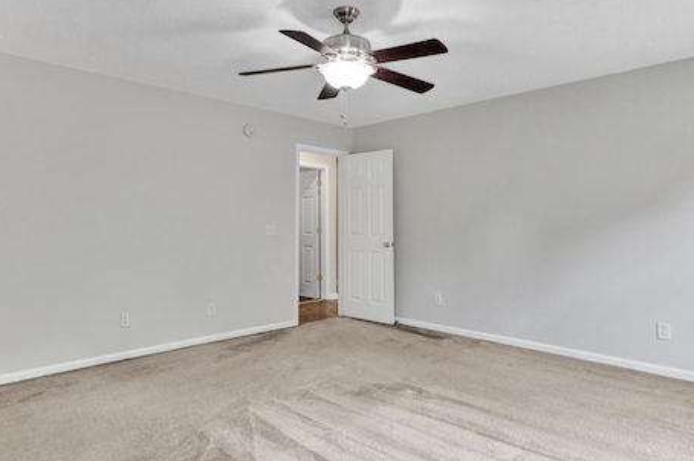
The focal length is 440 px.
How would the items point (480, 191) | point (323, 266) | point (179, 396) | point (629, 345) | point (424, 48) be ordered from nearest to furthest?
point (424, 48)
point (179, 396)
point (629, 345)
point (480, 191)
point (323, 266)

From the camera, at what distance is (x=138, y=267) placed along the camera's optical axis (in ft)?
13.1

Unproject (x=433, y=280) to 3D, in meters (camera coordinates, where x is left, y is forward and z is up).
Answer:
(-1.00, 5.14, -0.58)

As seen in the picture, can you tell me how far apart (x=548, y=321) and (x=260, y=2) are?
365cm

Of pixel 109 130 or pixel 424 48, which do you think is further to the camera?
pixel 109 130

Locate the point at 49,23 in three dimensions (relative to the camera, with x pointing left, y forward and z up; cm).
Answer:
(193, 287, 134)

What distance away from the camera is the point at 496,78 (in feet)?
13.2

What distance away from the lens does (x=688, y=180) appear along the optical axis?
11.5 feet

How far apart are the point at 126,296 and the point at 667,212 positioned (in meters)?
4.61

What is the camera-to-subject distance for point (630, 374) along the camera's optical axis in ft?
11.8

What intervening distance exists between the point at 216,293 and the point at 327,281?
2819 mm

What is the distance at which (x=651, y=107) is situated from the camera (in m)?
3.69

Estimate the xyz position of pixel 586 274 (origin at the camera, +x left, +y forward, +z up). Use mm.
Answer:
(-2142, 4004, -394)

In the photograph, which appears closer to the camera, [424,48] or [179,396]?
[424,48]

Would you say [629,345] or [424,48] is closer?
[424,48]

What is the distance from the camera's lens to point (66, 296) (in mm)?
3575

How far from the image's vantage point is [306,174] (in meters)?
7.34

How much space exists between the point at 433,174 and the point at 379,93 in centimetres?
122

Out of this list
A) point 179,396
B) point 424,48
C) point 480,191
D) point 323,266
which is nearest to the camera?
point 424,48

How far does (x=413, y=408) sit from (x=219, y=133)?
3.28m

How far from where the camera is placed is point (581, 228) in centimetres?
404

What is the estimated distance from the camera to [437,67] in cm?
374

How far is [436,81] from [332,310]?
3475 millimetres
